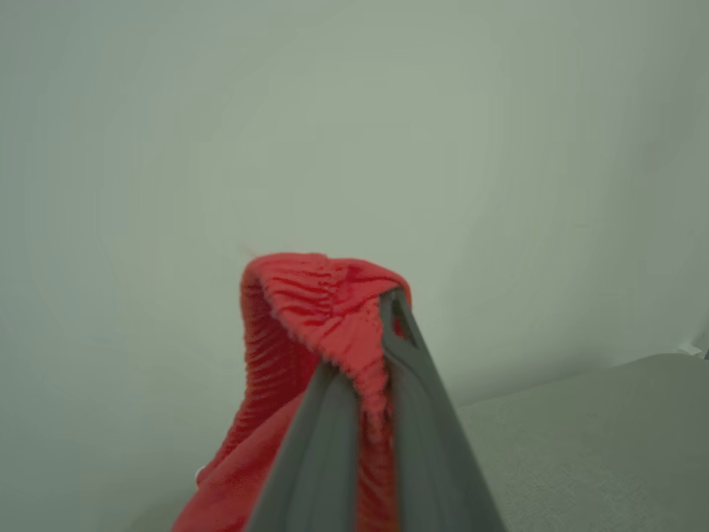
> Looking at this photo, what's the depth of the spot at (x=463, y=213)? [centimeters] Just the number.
42.7
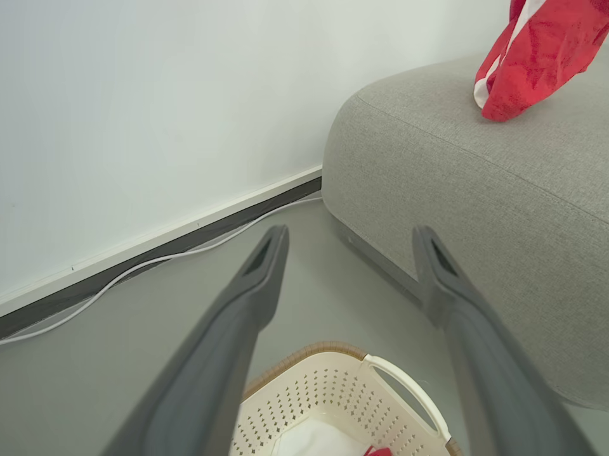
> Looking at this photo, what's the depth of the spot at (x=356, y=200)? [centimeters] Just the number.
47.8
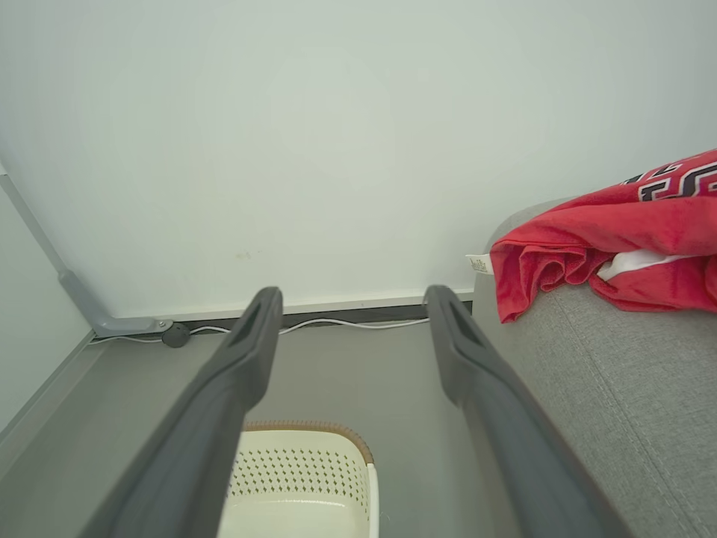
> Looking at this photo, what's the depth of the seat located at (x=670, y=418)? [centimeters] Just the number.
22.5
